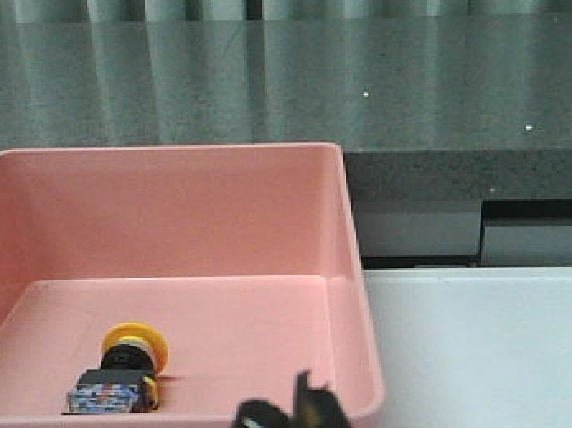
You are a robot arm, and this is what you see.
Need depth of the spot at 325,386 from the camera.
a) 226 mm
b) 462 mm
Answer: b
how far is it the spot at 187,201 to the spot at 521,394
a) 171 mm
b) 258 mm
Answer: b
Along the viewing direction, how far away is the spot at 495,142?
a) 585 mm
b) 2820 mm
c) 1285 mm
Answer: a
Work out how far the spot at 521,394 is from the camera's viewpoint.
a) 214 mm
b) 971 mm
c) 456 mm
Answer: c
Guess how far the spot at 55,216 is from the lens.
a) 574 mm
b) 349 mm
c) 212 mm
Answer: a
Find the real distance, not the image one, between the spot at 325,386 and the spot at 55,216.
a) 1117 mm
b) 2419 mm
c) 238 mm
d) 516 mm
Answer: c
